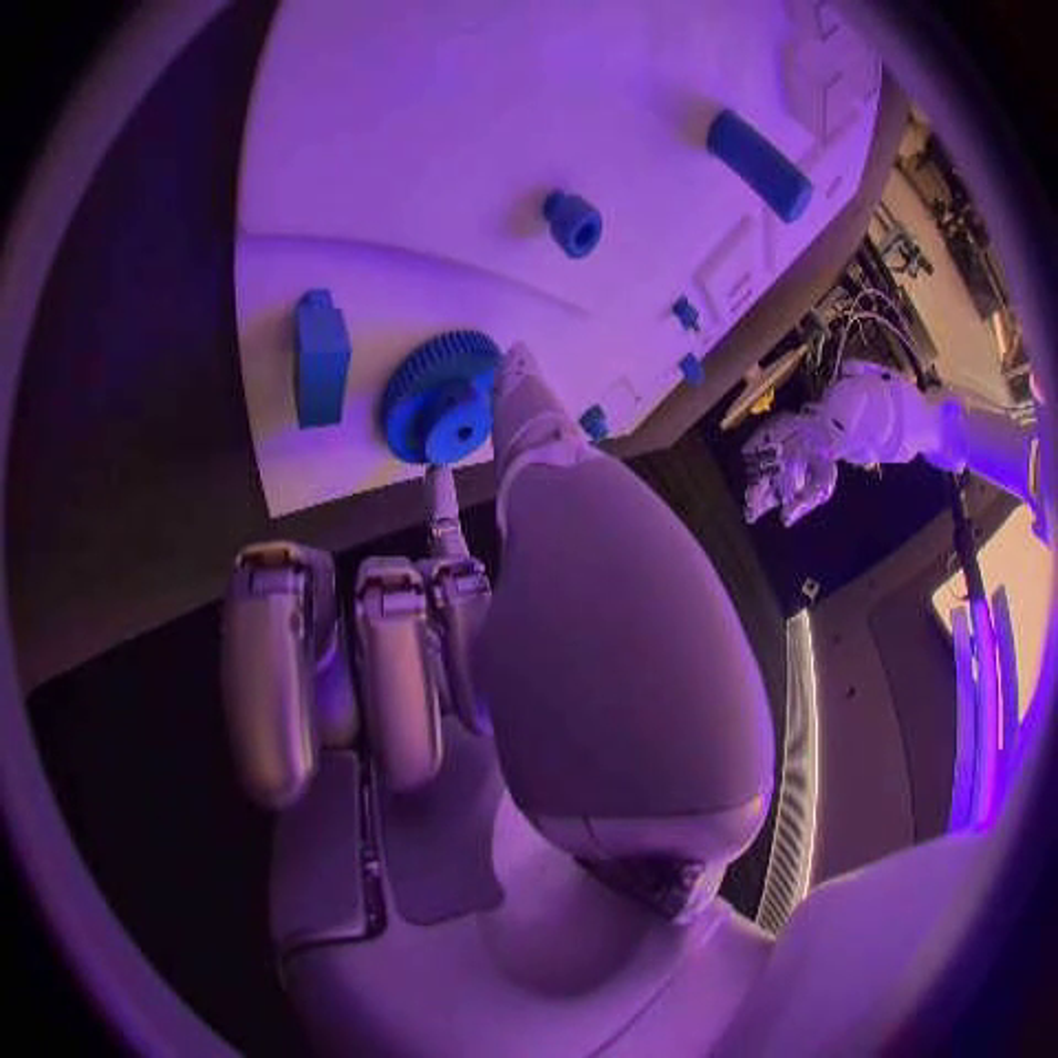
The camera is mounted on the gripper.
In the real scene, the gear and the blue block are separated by 2 inches, point to point.
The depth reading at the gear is 4 inches.
